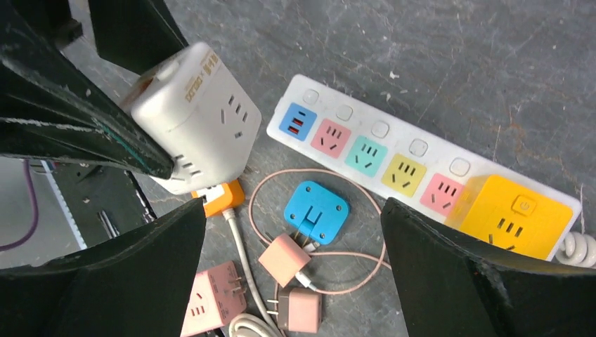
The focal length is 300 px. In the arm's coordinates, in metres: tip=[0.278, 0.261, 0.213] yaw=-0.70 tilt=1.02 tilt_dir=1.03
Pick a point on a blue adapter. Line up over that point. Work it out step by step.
Blue adapter: at (317, 210)
Going straight down, the gripper lands at: (340, 203)
Error right in the picture: about -0.026 m
Error up in the picture: about -0.008 m
Picture right, in the arm's axes = (cos(yaw), sin(yaw)) = (cos(-0.70), sin(-0.70)) = (0.765, -0.644)
Picture up, in the arm's axes = (-sin(yaw), cos(yaw)) = (0.644, 0.765)
Move = error right * picture right + error up * picture up = -0.026 * (0.765, -0.644) + (-0.008) * (0.644, 0.765) = (-0.025, 0.011) m
Target = tip + move = (0.278, 0.261) + (-0.025, 0.011) = (0.253, 0.272) m
Length of the move = sqrt((-0.025)^2 + 0.011^2) = 0.027 m
Lined up before the move (within 0.02 m)? 0.027 >= 0.02, so no
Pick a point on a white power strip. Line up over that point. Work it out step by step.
White power strip: at (313, 107)
Going straight down, the gripper lands at: (340, 203)
Error right in the picture: about -0.025 m
Error up in the picture: about 0.106 m
Picture right, in the arm's axes = (cos(yaw), sin(yaw)) = (cos(-0.70), sin(-0.70)) = (0.765, -0.644)
Picture up, in the arm's axes = (-sin(yaw), cos(yaw)) = (0.644, 0.765)
Move = error right * picture right + error up * picture up = -0.025 * (0.765, -0.644) + 0.106 * (0.644, 0.765) = (0.049, 0.097) m
Target = tip + move = (0.278, 0.261) + (0.049, 0.097) = (0.327, 0.358) m
Length of the move = sqrt(0.049^2 + 0.097^2) = 0.109 m
Lined up before the move (within 0.02 m)? 0.109 >= 0.02, so no
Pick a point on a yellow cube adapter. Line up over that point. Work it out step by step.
Yellow cube adapter: at (505, 214)
Going straight down, the gripper lands at: (340, 203)
Error right in the picture: about 0.132 m
Error up in the picture: about -0.009 m
Picture right, in the arm's axes = (cos(yaw), sin(yaw)) = (cos(-0.70), sin(-0.70)) = (0.765, -0.644)
Picture up, in the arm's axes = (-sin(yaw), cos(yaw)) = (0.644, 0.765)
Move = error right * picture right + error up * picture up = 0.132 * (0.765, -0.644) + (-0.009) * (0.644, 0.765) = (0.095, -0.092) m
Target = tip + move = (0.278, 0.261) + (0.095, -0.092) = (0.373, 0.169) m
Length of the move = sqrt(0.095^2 + (-0.092)^2) = 0.132 m
Lined up before the move (within 0.02 m)? 0.132 >= 0.02, so no
